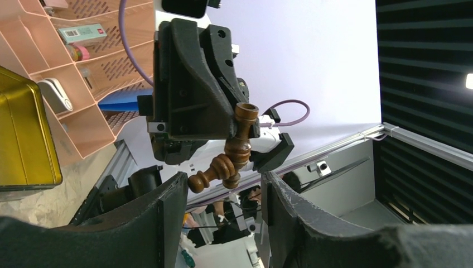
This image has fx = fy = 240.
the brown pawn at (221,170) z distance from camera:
14.4 cm
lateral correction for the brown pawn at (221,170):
0.4 cm to the left
